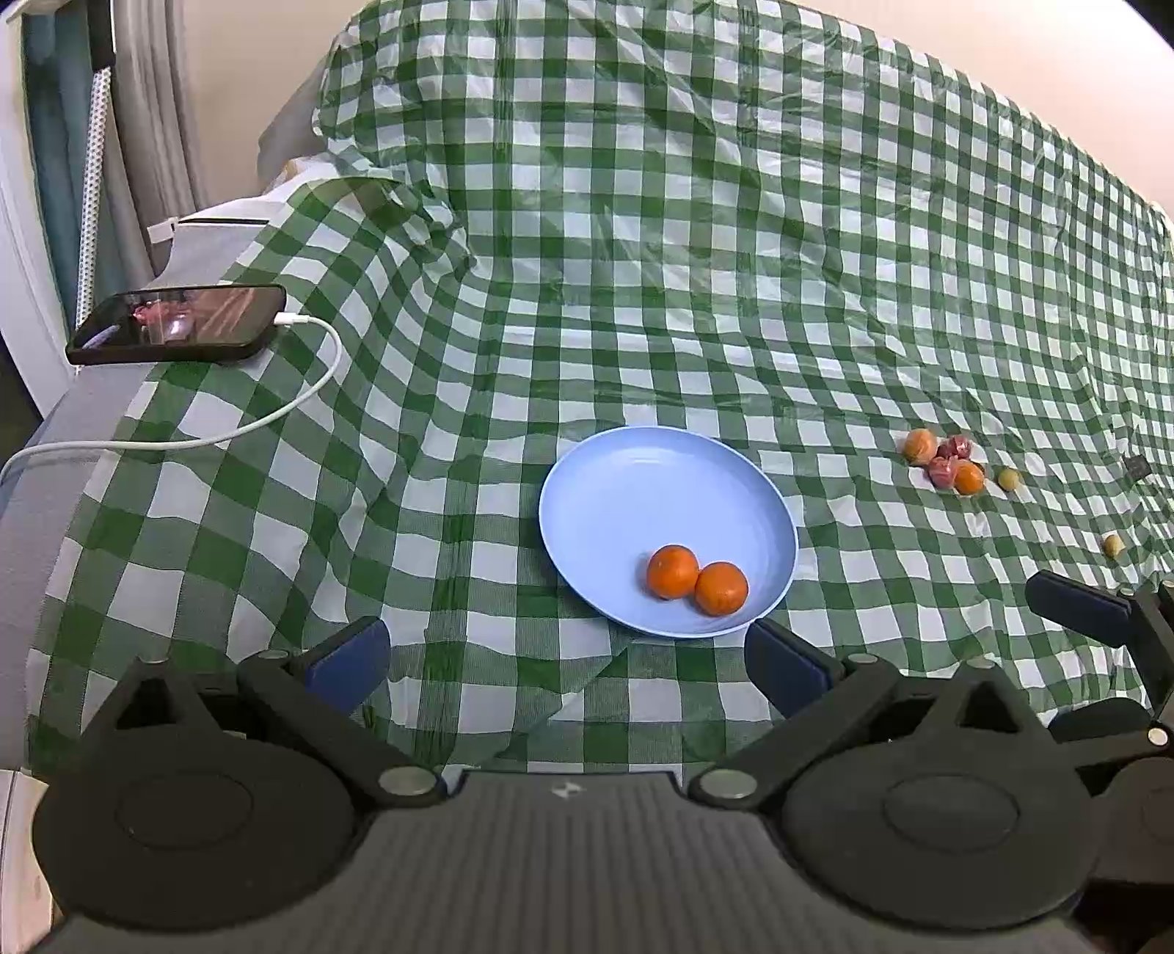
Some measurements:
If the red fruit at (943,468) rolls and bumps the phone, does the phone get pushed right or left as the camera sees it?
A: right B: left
B
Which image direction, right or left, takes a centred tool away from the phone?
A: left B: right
B
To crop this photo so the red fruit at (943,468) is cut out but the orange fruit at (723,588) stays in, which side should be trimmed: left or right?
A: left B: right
B
